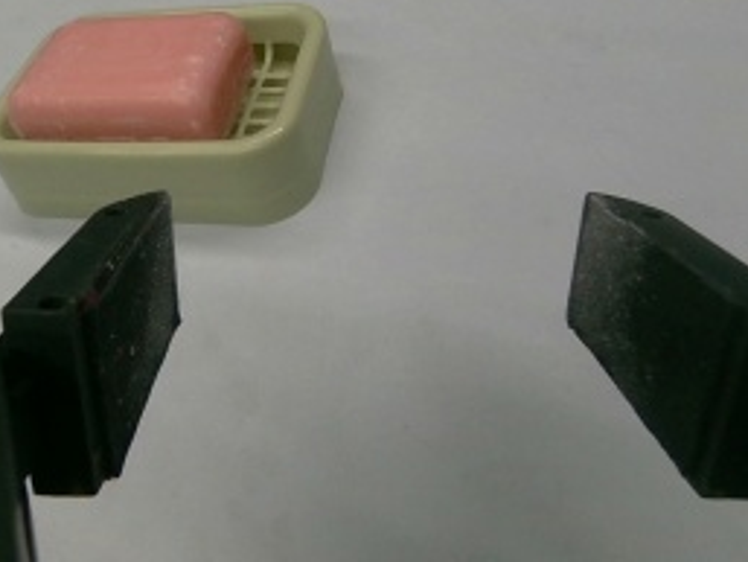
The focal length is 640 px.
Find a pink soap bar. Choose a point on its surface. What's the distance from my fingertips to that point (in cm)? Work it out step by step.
Where the fingertips would meet: pixel (372, 249), depth: about 11.2 cm
Pink soap bar: pixel (132, 77), depth: about 20.9 cm
Ahead = object depth - fingertip depth = 20.9 - 11.2 = 9.7 cm
Right of the fingertips: about -7.2 cm
Down from the fingertips: about -5.1 cm
Straight-line distance = sqrt(ahead^2 + right^2 + down^2) = sqrt(9.7^2 + (-7.2)^2 + (-5.1)^2) = 13.1 cm
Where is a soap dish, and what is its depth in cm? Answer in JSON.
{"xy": [240, 179], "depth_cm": 20.1}
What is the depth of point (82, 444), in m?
0.070
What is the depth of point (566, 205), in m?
0.200
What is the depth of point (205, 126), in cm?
20.3
